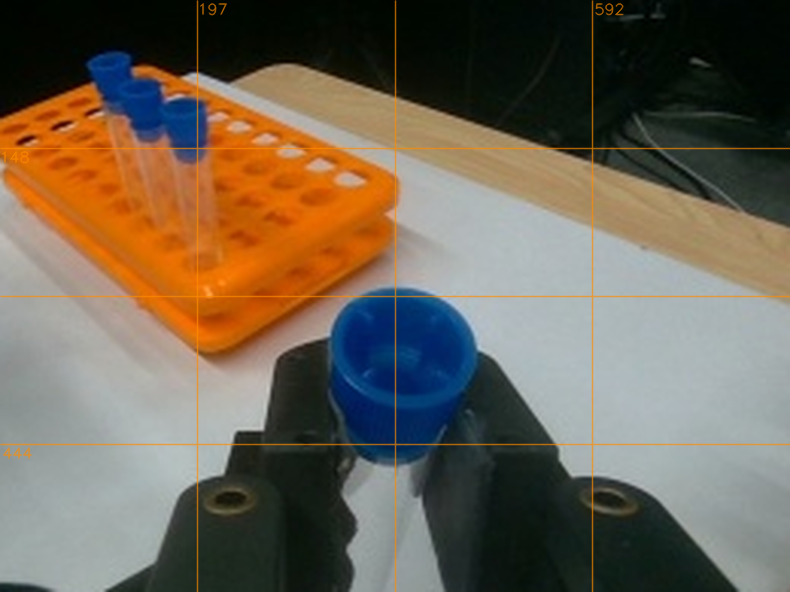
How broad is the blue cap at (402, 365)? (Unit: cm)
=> 1.7 cm
